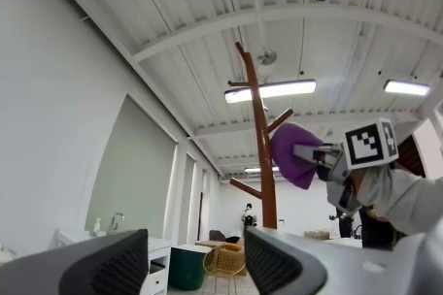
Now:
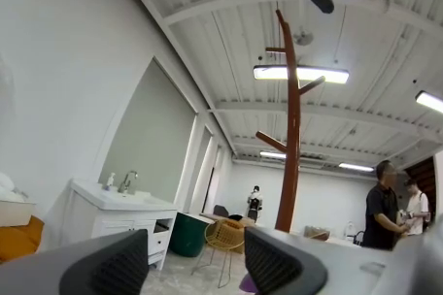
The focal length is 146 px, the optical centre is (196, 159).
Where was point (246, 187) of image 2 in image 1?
[238, 206]
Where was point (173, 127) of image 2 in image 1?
[155, 161]
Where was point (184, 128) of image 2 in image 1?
[165, 159]
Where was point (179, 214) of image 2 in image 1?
[173, 249]
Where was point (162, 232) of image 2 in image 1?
[159, 271]
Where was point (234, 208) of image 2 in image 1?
[229, 229]
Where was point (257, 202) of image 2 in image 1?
[251, 219]
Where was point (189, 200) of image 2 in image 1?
[184, 230]
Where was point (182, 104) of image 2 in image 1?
[161, 136]
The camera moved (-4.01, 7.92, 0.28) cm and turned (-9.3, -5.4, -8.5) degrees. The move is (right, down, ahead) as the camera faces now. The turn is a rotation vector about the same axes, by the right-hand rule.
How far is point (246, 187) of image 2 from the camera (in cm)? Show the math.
Same point in image 1: (238, 206)
Lens distortion: small
With the camera's turn undone = (238, 206) rotated by (9.3, 5.4, 8.5) degrees = (246, 189)
Parallax in y = 189 - 187 = 2 px, too small to triangulate
Estimated depth ≈ 460.0 cm
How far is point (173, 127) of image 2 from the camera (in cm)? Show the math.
Same point in image 1: (155, 161)
Lens distortion: small
With the camera's turn undone = (155, 161) rotated by (9.3, 5.4, 8.5) degrees = (171, 132)
Parallax in y = 132 - 127 = 5 px, too small to triangulate
Estimated depth ≈ 217.9 cm
